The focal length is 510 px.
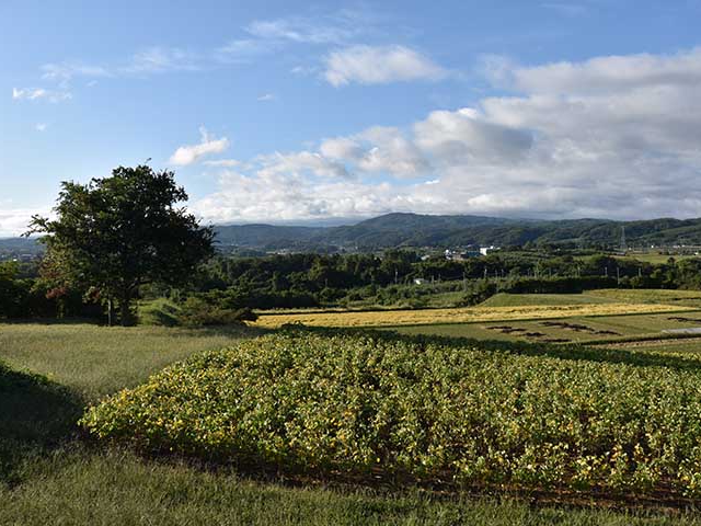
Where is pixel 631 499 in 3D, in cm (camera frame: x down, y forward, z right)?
(351, 751, 418)

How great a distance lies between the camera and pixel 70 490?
647 centimetres

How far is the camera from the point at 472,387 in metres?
10.9

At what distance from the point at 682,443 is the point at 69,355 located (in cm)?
1631

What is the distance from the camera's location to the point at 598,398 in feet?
32.5

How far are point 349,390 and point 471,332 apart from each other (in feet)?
109

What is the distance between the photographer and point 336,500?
6.57 m

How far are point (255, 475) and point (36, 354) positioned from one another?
12.0 meters

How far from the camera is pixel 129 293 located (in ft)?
90.7

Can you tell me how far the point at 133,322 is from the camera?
3337 centimetres

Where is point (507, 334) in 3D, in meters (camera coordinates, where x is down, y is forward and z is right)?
(5.83, 41.01, 12.75)

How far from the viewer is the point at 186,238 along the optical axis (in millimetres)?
27042

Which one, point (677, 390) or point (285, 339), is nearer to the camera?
point (677, 390)

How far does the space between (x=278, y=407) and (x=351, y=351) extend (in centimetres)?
608

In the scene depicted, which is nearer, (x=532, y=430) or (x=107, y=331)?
(x=532, y=430)

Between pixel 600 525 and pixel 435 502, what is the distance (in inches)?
77.8

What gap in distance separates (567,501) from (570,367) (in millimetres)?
7318

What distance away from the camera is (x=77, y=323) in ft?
94.8

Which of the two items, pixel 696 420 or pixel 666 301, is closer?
pixel 696 420

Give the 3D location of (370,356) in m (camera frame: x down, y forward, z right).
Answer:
(2.68, 14.50, 0.58)

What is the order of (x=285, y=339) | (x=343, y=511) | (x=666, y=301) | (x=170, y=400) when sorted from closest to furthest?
1. (x=343, y=511)
2. (x=170, y=400)
3. (x=285, y=339)
4. (x=666, y=301)

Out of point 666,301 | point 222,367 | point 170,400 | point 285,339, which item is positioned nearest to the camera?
point 170,400

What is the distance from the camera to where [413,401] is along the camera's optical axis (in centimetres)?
963
